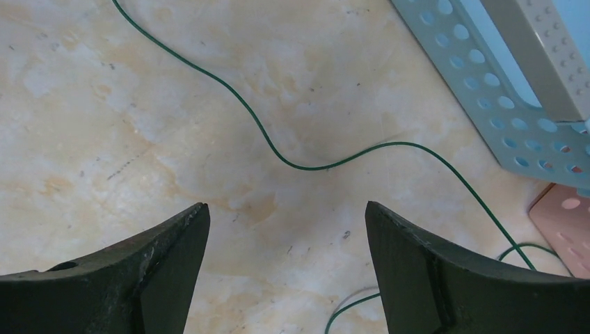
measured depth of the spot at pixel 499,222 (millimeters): 210
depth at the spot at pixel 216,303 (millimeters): 185
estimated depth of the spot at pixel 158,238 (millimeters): 97
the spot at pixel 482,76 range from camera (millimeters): 153
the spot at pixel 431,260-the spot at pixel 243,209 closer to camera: spot at pixel 431,260
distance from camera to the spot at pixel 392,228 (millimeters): 114
